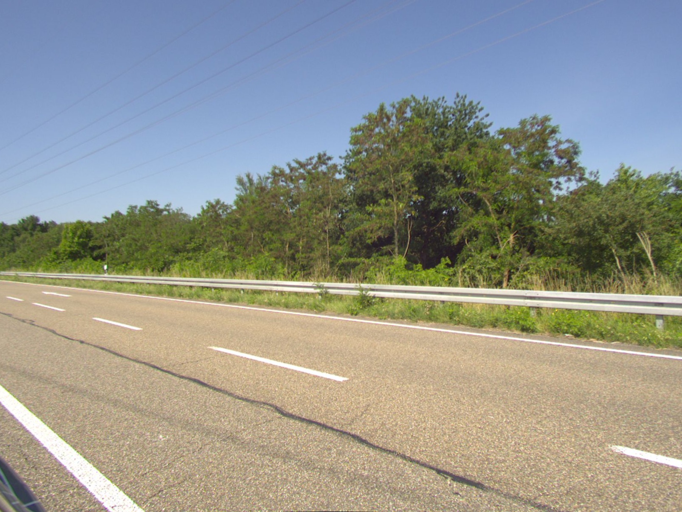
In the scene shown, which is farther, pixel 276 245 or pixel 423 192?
pixel 276 245

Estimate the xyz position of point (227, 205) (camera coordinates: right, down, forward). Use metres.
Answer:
(-8.38, -3.66, 31.35)

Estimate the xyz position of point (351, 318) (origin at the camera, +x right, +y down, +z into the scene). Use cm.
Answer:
(27, 149, 1056)

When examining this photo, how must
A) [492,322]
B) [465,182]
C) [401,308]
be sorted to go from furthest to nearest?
[465,182] → [401,308] → [492,322]

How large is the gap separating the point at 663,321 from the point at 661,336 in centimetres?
114

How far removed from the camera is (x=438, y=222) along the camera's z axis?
27.6 meters

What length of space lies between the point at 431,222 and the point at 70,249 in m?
42.5

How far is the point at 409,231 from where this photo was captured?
25473 mm

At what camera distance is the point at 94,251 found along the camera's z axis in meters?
49.7

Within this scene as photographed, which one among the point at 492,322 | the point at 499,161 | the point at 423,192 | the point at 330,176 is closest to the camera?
the point at 492,322

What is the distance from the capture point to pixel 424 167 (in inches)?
927

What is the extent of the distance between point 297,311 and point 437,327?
4.47 m

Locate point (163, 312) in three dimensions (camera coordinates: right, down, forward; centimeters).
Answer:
(-531, 164, 1262)

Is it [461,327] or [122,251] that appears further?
[122,251]

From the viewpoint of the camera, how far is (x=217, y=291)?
15747mm

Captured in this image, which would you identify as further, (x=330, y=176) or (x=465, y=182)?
(x=465, y=182)

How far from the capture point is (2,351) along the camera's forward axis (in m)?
7.17

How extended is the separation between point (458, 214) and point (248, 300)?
14.7 m

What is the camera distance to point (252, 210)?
31.7m

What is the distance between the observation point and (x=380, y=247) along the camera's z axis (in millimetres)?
29670

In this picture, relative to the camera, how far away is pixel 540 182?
20.3 m

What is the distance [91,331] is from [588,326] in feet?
32.2

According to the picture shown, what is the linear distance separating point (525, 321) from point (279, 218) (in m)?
28.1
